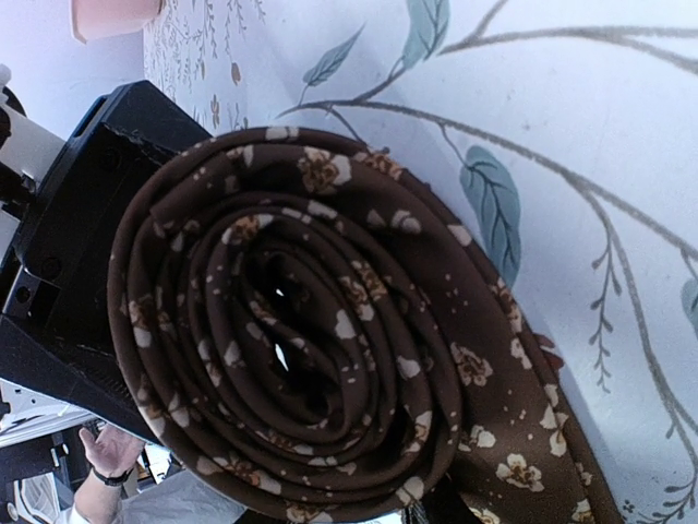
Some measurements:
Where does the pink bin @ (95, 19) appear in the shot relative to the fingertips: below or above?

above

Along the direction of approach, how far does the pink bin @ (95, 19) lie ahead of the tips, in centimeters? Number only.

22.5

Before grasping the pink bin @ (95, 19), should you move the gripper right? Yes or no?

no

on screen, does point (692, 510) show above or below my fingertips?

below

